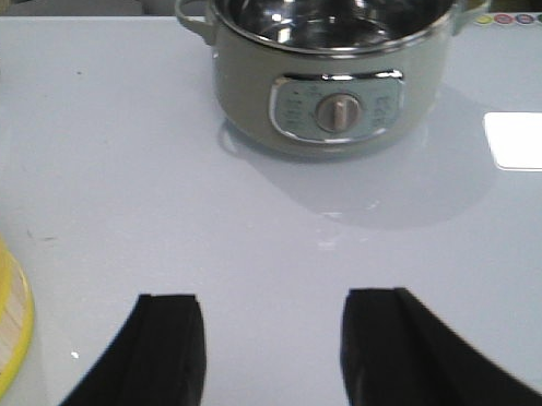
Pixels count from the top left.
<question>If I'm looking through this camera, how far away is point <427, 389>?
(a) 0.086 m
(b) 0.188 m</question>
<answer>(a)</answer>
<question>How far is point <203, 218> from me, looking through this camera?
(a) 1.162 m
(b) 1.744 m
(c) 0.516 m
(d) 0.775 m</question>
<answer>(c)</answer>
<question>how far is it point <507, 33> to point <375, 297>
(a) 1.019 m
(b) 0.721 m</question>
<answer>(b)</answer>
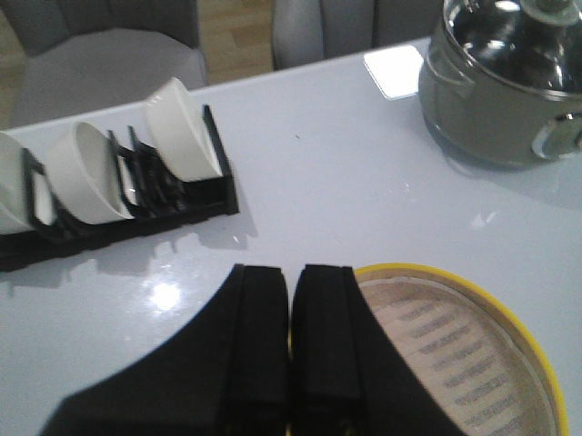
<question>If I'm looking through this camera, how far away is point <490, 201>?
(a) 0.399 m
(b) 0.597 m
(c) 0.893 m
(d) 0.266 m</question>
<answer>(b)</answer>
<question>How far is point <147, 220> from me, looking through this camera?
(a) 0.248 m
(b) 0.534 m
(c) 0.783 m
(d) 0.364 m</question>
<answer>(b)</answer>
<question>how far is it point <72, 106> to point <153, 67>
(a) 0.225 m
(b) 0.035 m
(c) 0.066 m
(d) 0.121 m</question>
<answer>(a)</answer>
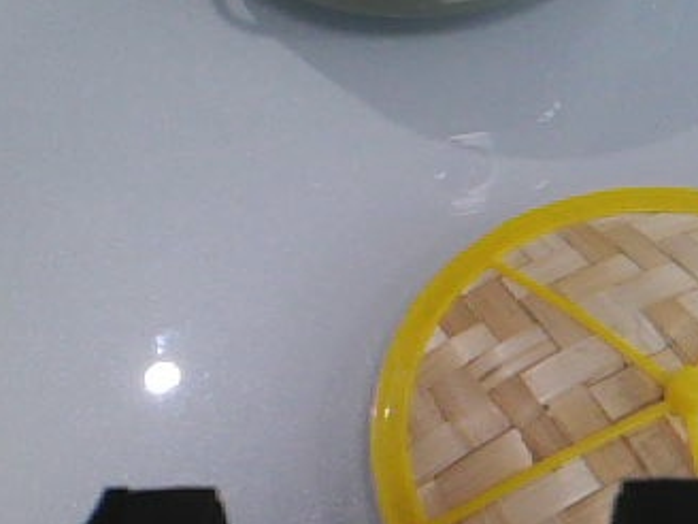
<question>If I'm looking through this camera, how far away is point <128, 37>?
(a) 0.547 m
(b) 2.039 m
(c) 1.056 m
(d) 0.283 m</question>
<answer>(a)</answer>
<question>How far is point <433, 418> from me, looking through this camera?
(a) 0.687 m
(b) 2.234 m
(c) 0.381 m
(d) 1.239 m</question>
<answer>(c)</answer>
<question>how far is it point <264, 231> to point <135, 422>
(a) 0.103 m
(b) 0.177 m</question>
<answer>(a)</answer>
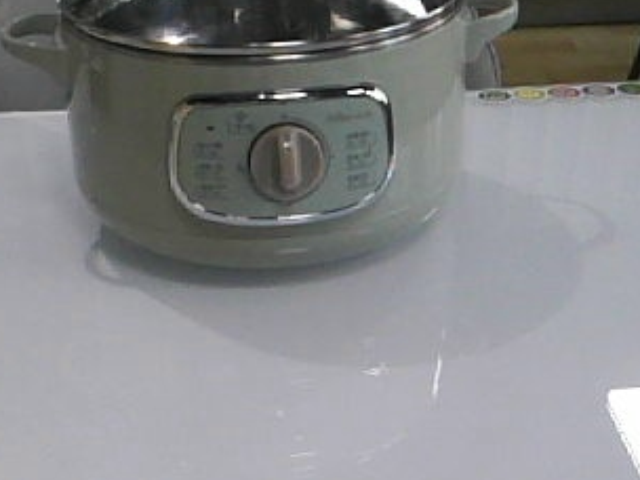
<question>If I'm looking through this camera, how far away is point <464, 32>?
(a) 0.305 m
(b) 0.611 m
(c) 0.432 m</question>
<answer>(b)</answer>
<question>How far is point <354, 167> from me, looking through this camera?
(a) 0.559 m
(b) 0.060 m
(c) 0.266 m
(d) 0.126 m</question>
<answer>(a)</answer>
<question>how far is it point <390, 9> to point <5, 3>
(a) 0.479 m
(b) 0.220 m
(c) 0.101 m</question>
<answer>(a)</answer>
